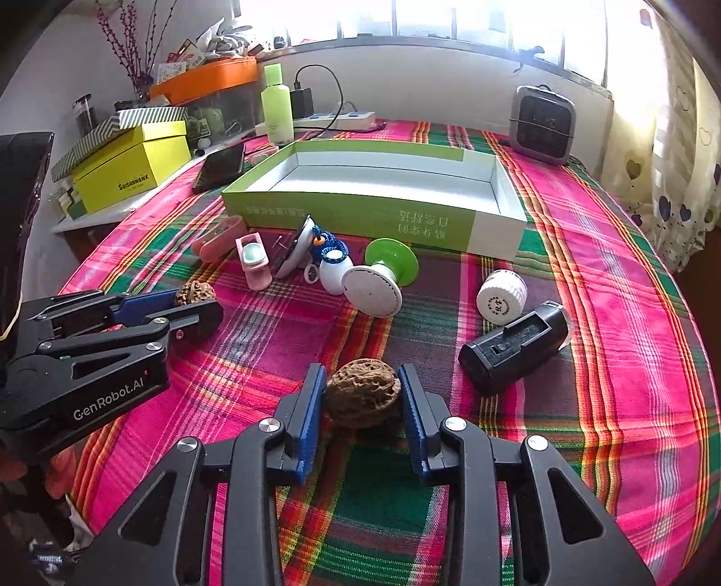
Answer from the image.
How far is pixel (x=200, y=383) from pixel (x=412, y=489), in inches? 4.7 in
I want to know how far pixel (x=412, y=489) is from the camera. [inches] 3.6 in
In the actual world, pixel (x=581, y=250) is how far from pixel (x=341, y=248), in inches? 8.5 in
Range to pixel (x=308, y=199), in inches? 7.5 in
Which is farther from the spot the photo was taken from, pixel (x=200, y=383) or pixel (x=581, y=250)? pixel (x=581, y=250)
